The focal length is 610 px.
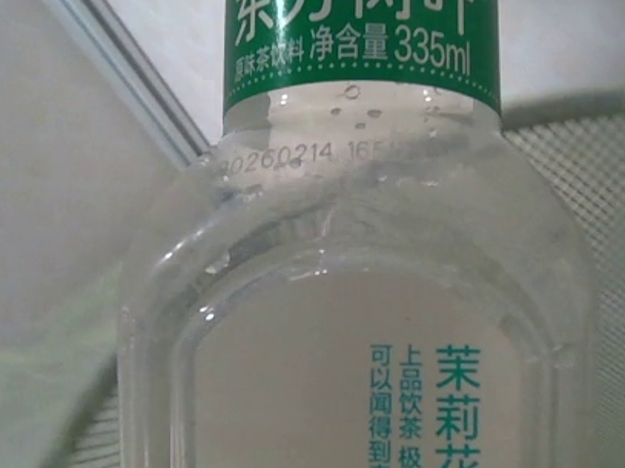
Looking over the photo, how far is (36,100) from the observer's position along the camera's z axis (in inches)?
24.78

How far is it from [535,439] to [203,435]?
1.36 inches

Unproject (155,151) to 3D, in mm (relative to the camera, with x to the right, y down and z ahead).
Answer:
(-186, -98, 742)

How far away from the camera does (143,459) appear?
64mm

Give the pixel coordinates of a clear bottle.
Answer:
[350,321]

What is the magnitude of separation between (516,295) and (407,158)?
0.020 m

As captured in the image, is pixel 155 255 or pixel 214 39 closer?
pixel 155 255

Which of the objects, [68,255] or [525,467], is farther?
[68,255]

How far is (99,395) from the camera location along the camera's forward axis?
0.175 metres

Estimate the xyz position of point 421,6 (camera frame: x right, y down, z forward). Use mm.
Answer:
(14, -29, 79)

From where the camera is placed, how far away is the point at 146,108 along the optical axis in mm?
705

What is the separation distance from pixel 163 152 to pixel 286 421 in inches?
28.39

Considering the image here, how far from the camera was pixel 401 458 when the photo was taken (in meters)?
0.058

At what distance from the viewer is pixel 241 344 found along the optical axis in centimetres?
6.1

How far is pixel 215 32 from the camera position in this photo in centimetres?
56.6

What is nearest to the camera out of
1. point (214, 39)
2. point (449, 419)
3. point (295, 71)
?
point (449, 419)

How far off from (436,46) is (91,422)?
14.6 centimetres

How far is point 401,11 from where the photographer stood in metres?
0.078
